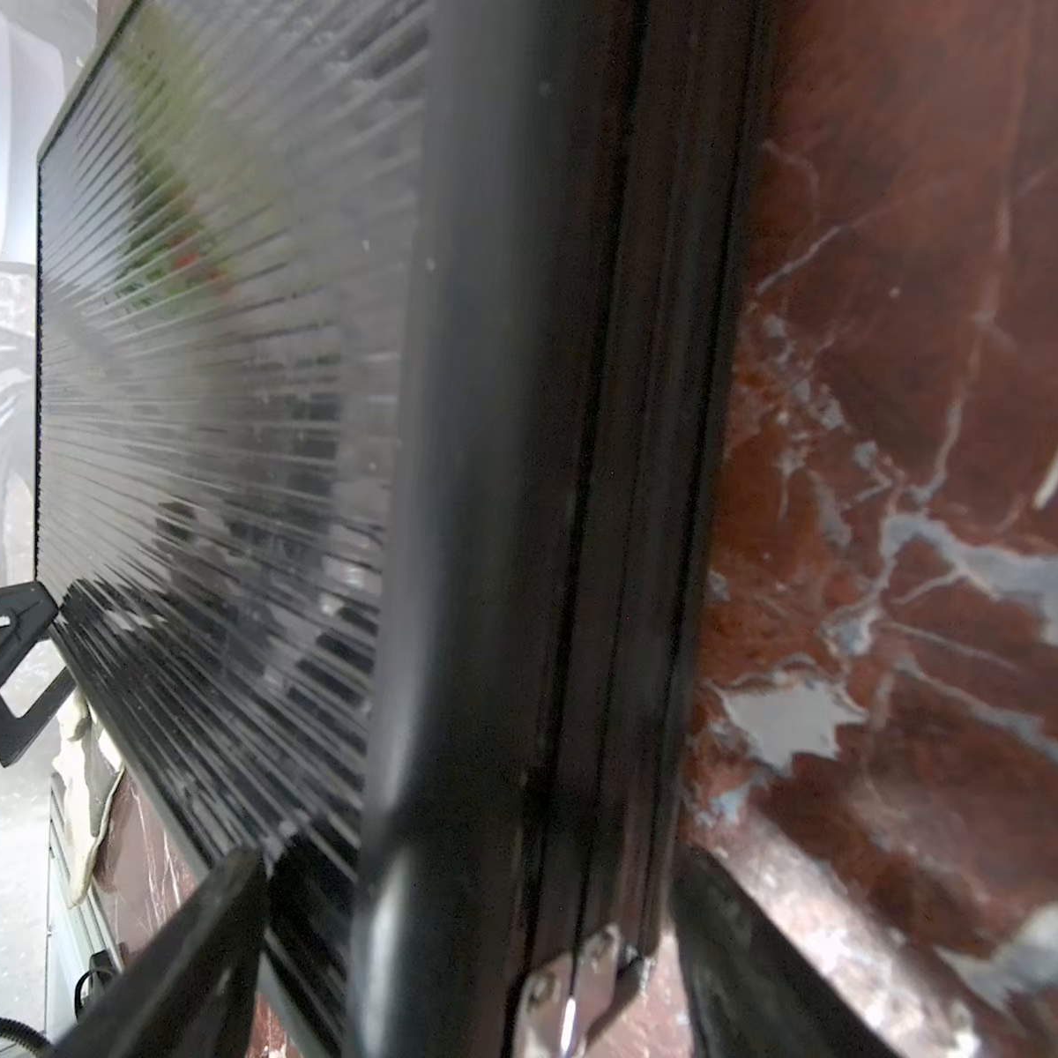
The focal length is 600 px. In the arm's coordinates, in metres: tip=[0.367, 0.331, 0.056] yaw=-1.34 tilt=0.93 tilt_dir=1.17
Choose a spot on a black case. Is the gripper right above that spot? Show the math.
Black case: pixel (473, 270)
Where the gripper would land: (465, 872)
Gap right in the picture ≈ 0.023 m
Gap up in the picture ≈ 0.077 m
Picture right, in the arm's axes = (cos(yaw), sin(yaw)) = (cos(-1.34), sin(-1.34)) = (0.229, -0.973)
Picture up, in the arm's axes = (-sin(yaw), cos(yaw)) = (0.973, 0.229)
Move = gap right · picture right + gap up · picture up = 0.023 · (0.229, -0.973) + 0.077 · (0.973, 0.229) = (0.080, -0.005) m
New position = tip + move = (0.367, 0.331) + (0.080, -0.005) = (0.447, 0.326) m
Distance to move = √(0.080² + (-0.005)²) = 0.080 m
Lined up (within 0.02 m)? 0.080 ≥ 0.02, so no
